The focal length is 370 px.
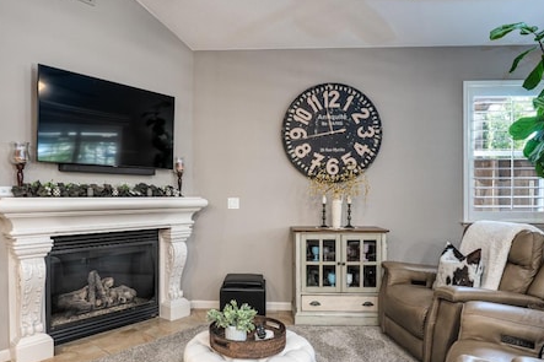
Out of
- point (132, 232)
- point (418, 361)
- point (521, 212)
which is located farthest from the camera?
point (521, 212)

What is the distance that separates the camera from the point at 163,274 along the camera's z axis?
3561 millimetres

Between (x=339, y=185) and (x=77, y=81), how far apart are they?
8.68ft

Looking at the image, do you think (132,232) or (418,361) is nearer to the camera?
(418,361)

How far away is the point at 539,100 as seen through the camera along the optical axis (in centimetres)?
316

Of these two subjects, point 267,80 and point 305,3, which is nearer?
point 305,3

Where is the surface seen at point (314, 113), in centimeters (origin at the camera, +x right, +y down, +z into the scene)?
(45, -71, 399)

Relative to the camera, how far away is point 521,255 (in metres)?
2.72

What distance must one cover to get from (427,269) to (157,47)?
10.8 ft

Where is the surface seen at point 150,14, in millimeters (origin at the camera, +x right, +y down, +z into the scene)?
(-1196, -1627, 3582)

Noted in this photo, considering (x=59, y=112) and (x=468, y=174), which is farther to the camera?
(x=468, y=174)

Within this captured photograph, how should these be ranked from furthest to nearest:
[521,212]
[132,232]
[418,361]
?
1. [521,212]
2. [132,232]
3. [418,361]

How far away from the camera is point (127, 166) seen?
3.24 m

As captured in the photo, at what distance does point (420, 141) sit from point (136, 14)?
3121 millimetres

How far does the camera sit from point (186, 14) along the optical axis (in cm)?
353

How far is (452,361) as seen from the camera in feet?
6.49

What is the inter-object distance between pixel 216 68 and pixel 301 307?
2.66 m

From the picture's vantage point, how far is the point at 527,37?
3.92 m

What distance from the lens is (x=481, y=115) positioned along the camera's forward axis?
402cm

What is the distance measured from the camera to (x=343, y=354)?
110 inches

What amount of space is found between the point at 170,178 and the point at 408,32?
2.80 meters

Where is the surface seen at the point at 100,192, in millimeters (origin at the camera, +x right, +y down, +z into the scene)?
(-1425, 92, 2942)

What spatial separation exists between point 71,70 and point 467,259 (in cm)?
351
